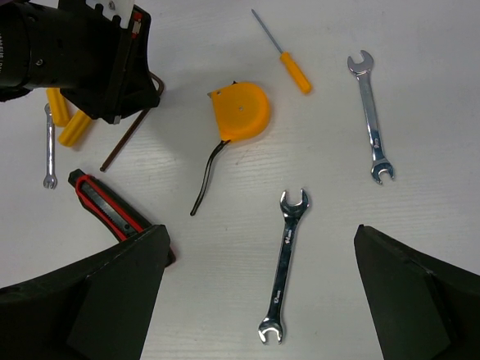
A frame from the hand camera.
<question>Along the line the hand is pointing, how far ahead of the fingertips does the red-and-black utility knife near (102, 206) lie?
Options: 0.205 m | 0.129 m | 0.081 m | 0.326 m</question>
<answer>0.129 m</answer>
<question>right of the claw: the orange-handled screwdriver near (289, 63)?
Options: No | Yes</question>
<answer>Yes</answer>
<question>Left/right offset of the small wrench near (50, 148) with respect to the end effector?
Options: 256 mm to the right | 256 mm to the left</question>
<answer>256 mm to the left</answer>
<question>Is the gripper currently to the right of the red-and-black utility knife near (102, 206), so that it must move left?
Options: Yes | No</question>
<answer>Yes</answer>
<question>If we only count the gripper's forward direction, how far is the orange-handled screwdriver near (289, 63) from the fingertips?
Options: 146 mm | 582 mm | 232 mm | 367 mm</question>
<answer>232 mm</answer>
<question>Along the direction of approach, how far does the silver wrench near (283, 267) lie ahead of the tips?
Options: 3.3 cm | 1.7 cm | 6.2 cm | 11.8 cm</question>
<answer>6.2 cm</answer>
